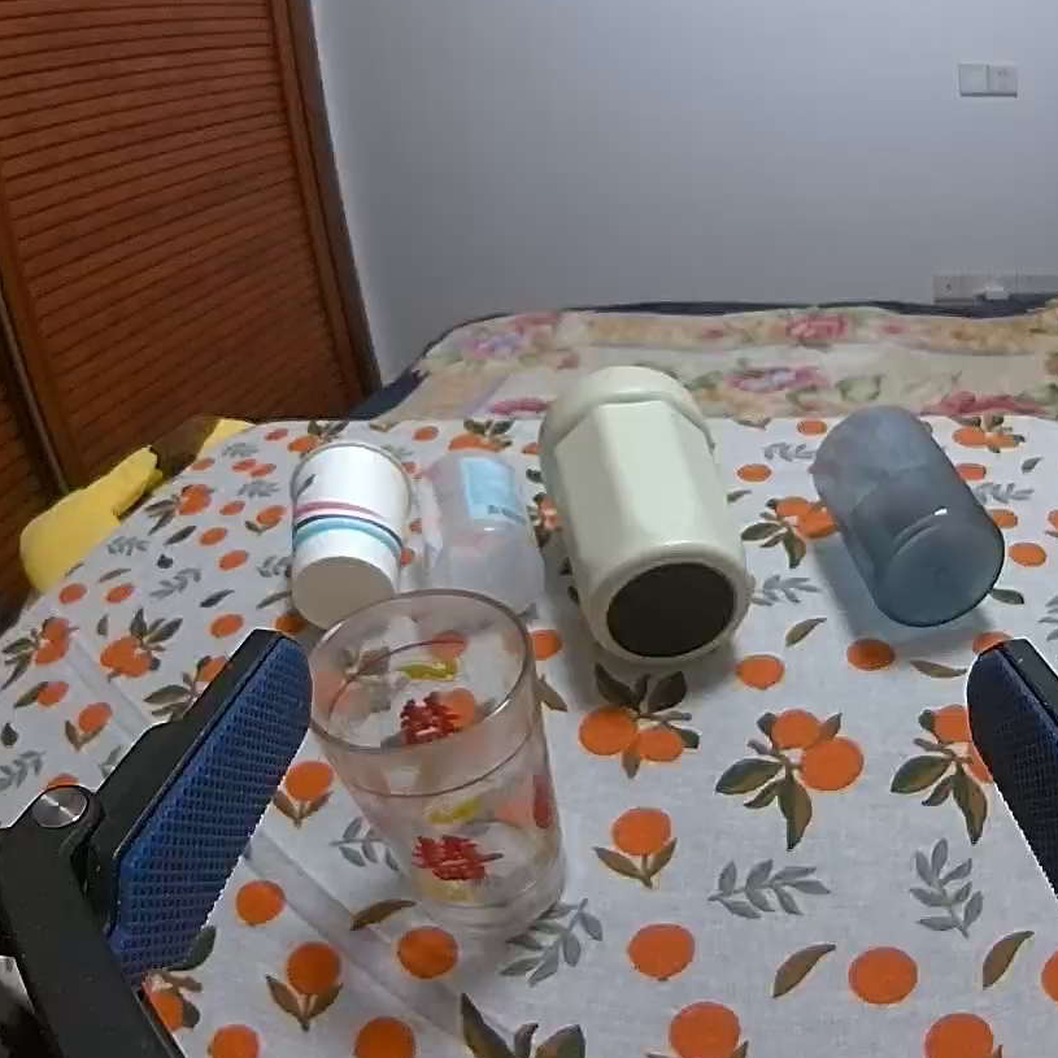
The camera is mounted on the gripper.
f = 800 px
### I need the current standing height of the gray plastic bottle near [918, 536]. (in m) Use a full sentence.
As it sits, the gray plastic bottle near [918, 536] is 0.064 m tall.

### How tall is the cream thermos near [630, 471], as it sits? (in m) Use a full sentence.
As it sits, the cream thermos near [630, 471] is 0.086 m tall.

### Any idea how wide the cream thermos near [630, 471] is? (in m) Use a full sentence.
Side to side, the width of the cream thermos near [630, 471] is about 0.071 m.

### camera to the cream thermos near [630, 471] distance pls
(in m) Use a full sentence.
The camera sees the cream thermos near [630, 471] at a depth of 0.341 m.

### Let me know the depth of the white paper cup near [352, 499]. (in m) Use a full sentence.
The white paper cup near [352, 499] sits 0.379 m from the camera.

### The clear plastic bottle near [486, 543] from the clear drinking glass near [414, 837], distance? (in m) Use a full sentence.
The clear plastic bottle near [486, 543] and the clear drinking glass near [414, 837] sit about 0.174 m from each other.

